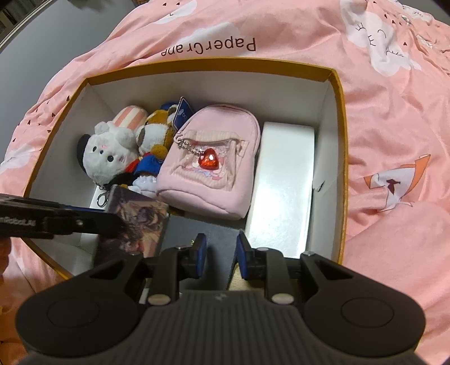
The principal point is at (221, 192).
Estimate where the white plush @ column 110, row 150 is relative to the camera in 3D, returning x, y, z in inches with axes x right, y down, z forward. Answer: (-5.0, -1.8, 8.5)
